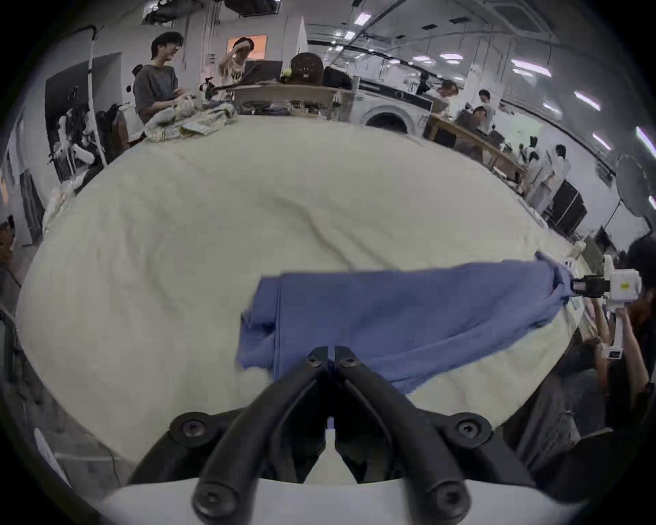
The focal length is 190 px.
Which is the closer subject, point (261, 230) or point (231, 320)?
point (231, 320)

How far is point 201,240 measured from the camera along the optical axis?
184mm

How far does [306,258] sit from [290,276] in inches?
1.18

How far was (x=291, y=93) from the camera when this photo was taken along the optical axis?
3.220ft

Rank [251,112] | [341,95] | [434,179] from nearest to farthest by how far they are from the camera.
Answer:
[434,179], [341,95], [251,112]

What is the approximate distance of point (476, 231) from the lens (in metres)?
0.298

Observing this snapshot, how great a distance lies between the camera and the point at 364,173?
0.350m

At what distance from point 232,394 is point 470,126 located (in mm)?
2426

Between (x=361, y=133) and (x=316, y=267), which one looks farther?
(x=361, y=133)

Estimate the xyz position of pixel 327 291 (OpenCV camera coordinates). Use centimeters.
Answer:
(-0.1, 2.4, 16.3)

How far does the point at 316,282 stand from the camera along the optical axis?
0.549 ft

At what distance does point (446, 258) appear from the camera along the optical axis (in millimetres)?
230

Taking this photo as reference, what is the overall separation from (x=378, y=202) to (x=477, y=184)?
0.544m

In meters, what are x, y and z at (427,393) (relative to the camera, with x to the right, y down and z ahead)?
(0.079, 0.104, 0.120)

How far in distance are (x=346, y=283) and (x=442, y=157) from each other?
2.709 feet

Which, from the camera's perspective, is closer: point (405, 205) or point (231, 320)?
point (231, 320)

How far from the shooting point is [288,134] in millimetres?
474

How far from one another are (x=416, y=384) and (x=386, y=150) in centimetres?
59.2

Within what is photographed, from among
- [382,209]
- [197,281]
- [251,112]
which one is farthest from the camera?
[251,112]

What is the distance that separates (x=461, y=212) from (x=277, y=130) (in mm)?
567

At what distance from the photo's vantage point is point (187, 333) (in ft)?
0.407

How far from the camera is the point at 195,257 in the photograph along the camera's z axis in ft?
0.557

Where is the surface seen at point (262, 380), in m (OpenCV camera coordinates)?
(-0.047, 0.083, 0.117)
